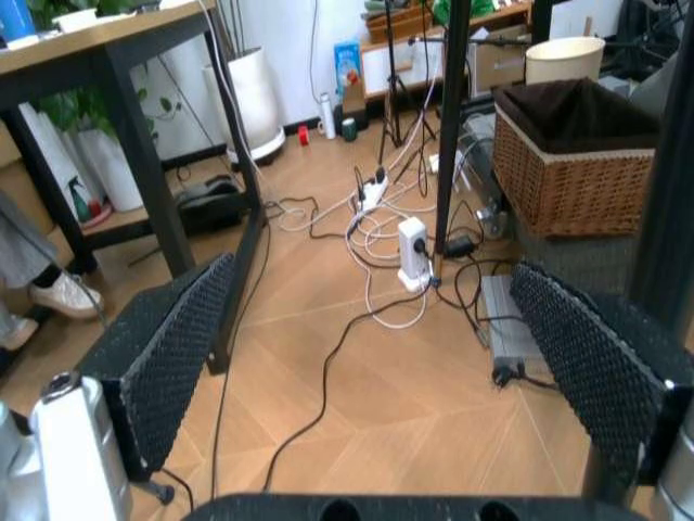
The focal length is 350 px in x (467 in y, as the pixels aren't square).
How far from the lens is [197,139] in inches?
100.09

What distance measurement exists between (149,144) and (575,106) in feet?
4.358

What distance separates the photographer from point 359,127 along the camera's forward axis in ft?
7.594

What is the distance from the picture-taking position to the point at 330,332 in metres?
1.113

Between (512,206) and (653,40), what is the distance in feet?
4.664

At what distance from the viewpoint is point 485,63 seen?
197.8 centimetres

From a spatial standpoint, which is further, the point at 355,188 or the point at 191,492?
the point at 355,188

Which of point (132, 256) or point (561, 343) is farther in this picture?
point (132, 256)

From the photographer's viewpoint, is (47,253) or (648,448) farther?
(47,253)

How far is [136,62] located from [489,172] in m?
1.145

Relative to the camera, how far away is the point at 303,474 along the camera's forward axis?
32.11 inches

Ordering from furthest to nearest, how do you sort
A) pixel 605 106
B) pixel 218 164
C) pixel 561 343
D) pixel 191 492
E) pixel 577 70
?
1. pixel 218 164
2. pixel 577 70
3. pixel 605 106
4. pixel 191 492
5. pixel 561 343

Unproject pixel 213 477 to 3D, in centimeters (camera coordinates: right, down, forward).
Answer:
(-33.0, 39.9, 85.5)

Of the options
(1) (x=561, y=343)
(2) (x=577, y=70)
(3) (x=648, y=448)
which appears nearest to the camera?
(3) (x=648, y=448)

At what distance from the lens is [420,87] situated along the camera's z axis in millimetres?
2191

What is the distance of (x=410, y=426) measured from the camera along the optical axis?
843mm

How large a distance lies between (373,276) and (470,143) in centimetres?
65.6

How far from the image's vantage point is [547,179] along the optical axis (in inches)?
35.65

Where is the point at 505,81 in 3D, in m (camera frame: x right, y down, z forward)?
(0.886, -0.746, 1.964)

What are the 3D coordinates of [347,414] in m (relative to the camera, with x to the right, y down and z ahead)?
(0.001, 0.297, 0.903)

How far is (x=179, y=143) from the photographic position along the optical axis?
2546 millimetres

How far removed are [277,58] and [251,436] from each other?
2022 mm

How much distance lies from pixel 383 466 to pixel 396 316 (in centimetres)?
38.8
